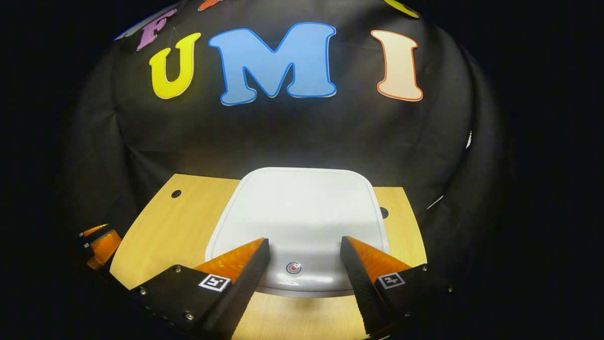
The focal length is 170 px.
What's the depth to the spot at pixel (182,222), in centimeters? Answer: 45.0
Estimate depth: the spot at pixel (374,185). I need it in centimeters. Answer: 61.7
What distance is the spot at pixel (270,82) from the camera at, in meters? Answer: 0.381
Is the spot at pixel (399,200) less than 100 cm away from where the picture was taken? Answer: yes
